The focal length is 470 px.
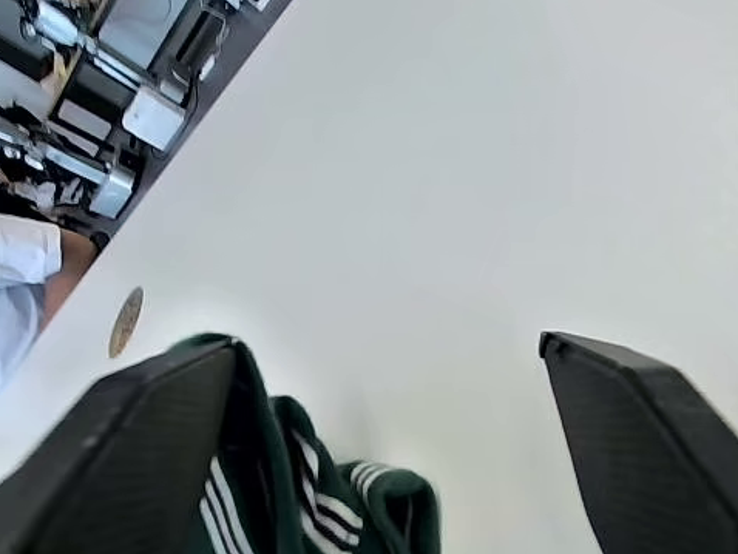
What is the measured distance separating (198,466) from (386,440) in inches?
3.75

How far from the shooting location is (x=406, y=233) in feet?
0.705

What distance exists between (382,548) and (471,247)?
110 mm

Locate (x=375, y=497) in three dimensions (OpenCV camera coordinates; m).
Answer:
(0.002, 0.067, 0.140)

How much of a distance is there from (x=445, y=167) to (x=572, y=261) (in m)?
0.083

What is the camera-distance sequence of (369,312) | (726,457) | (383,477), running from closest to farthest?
(726,457) < (383,477) < (369,312)

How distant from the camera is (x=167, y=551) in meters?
0.072

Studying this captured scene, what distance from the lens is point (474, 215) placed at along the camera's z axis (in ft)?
0.624

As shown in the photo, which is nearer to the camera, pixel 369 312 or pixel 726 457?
pixel 726 457

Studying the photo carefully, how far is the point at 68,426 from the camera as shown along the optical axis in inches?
2.54

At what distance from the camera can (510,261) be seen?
16.9cm

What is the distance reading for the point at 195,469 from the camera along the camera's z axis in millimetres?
82

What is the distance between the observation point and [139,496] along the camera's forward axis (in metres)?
0.067

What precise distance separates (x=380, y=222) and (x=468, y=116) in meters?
0.064

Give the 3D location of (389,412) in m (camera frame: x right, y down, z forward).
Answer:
(0.008, 0.052, 0.176)

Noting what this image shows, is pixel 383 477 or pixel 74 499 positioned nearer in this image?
pixel 74 499

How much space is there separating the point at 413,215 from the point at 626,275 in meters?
0.102

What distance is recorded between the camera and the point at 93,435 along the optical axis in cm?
6.2

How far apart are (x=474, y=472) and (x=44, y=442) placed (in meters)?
0.113

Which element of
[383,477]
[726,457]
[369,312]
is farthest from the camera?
[369,312]

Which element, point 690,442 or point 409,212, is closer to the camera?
point 690,442

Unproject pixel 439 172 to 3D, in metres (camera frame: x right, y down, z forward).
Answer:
(0.033, -0.048, 0.216)

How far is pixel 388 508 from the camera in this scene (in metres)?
0.141
